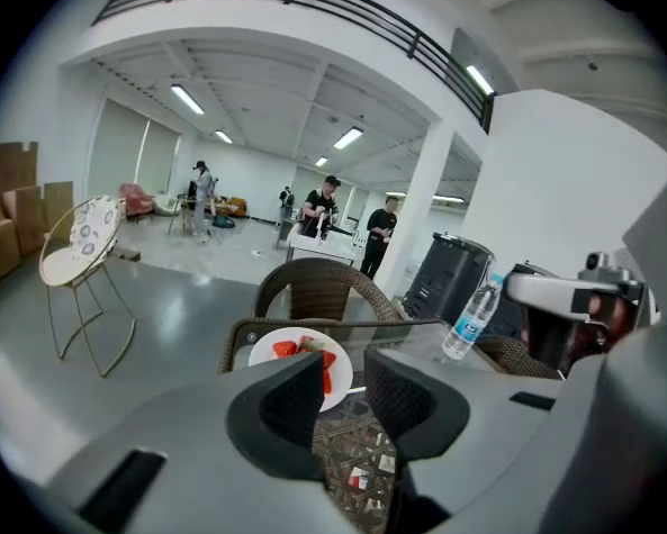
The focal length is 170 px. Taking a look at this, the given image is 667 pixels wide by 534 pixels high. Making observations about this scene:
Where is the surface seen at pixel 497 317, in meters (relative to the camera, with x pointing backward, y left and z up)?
(-0.847, -1.118, -0.347)

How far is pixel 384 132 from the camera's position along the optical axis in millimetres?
2356

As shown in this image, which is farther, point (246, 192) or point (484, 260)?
point (246, 192)

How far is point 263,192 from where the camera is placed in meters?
5.033

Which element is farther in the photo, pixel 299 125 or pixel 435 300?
pixel 299 125

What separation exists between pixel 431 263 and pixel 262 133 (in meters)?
4.773

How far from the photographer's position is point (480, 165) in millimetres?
1694

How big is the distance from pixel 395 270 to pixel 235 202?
5.319 metres

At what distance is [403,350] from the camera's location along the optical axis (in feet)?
1.029

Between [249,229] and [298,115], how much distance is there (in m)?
2.879

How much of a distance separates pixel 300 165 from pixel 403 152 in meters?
3.412

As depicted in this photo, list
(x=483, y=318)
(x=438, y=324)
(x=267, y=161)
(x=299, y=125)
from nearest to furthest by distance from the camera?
(x=483, y=318) < (x=438, y=324) < (x=299, y=125) < (x=267, y=161)

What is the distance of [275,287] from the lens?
53.5 cm

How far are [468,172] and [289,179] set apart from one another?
191.52 inches

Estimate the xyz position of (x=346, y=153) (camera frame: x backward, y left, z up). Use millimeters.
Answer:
(-3794, -314, 2857)

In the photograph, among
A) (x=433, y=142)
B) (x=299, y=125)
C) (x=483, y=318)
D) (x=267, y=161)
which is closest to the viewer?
(x=483, y=318)

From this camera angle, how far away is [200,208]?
2.665 m

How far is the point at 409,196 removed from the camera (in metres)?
1.694

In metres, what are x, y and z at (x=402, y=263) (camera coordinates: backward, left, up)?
(-1.805, -0.764, 0.039)

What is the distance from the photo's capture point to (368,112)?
1967mm

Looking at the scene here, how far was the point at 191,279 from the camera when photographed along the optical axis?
4.039 ft

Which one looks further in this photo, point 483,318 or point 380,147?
point 380,147

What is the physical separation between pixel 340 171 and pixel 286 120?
2.419 metres
